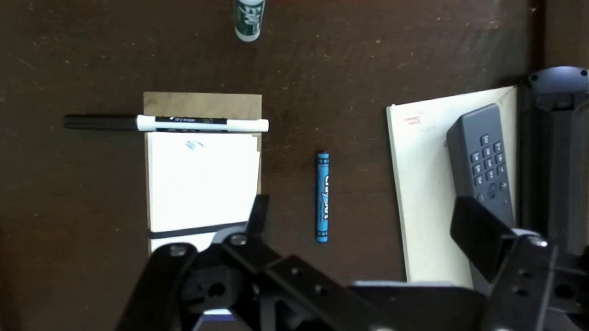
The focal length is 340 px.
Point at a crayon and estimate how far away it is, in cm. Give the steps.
Pixel: (323, 198)
Edges: (321, 242), (322, 151)
Size in pixels = √((322 - 321)² + (242 - 151)²) = 91 px
True size ≈ 7.5 cm
Depth = focal length · true size / size in pixels = 340 · 7.5 / 91 = 28.0 cm
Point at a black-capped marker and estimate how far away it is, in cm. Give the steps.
Pixel: (202, 124)
Edges: (63, 120), (268, 128)
Size in pixels = √((268 - 63)² + (128 - 120)²) = 205 px
True size ≈ 13.5 cm
Depth = focal length · true size / size in pixels = 340 · 13.5 / 205 = 22.4 cm
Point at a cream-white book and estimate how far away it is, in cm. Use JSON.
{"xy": [414, 184], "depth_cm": 28.2}
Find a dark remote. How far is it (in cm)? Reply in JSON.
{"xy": [482, 156], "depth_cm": 25.6}
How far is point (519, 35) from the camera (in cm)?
28.2
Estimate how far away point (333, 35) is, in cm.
26.1
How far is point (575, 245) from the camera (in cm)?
27.3
